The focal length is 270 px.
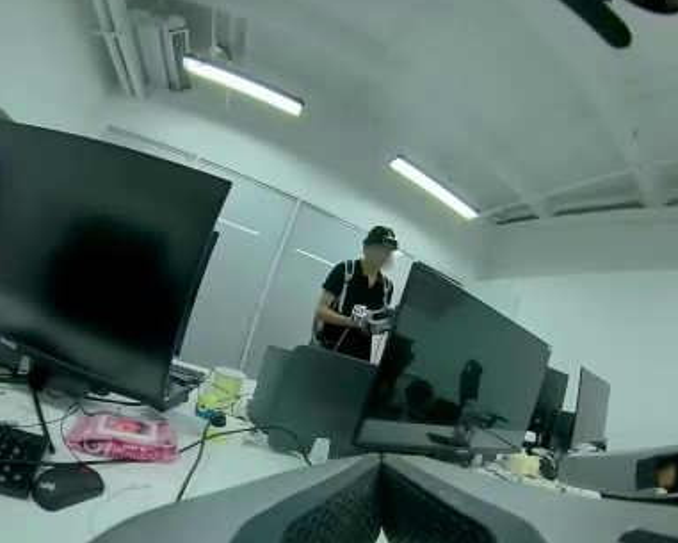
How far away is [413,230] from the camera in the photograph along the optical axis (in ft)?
11.761

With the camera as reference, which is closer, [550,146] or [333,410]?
[333,410]

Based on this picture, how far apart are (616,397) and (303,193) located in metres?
3.878

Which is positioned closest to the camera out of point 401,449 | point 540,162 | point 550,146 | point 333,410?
point 401,449

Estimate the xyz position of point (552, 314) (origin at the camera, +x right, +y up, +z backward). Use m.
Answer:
(2.509, -0.407, -2.575)

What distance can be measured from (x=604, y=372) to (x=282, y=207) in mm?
3778

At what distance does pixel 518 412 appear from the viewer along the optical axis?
0.592 meters

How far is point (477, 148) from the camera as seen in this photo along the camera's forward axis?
284.8 cm

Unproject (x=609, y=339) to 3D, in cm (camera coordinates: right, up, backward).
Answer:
(270.4, -54.7, -186.2)

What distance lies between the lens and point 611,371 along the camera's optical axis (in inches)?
67.12

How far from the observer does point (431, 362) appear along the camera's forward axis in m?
0.485

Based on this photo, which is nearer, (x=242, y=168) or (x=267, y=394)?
(x=267, y=394)

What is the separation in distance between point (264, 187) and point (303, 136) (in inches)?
31.66

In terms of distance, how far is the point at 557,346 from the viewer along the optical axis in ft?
7.666

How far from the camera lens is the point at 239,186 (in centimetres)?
284.7

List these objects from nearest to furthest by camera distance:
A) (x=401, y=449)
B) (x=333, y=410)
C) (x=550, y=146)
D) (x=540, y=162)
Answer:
(x=401, y=449) → (x=333, y=410) → (x=550, y=146) → (x=540, y=162)

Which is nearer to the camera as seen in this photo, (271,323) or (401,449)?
(401,449)

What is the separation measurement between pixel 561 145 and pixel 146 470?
3.643 metres

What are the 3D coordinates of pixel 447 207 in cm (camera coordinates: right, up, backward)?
(157.9, 99.6, -383.9)

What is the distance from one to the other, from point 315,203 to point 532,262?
294.4 centimetres

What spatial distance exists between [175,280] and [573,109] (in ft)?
10.386

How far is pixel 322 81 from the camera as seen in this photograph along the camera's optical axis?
112.24 inches

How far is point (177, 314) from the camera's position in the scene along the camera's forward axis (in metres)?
0.371
